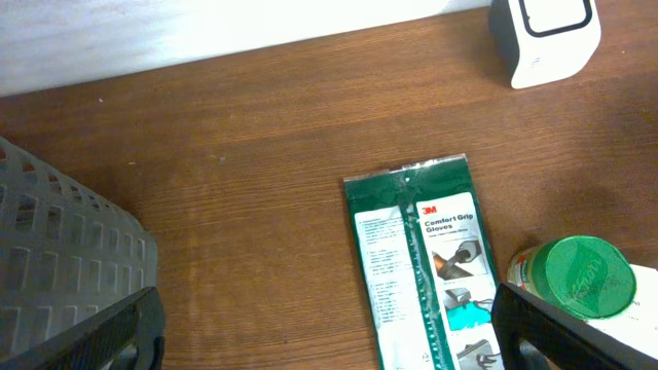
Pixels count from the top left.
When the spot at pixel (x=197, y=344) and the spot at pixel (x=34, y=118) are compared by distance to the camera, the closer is the spot at pixel (x=197, y=344).
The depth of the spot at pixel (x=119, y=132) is 46.7 cm.
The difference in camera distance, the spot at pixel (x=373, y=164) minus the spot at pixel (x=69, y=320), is 16.8 cm.
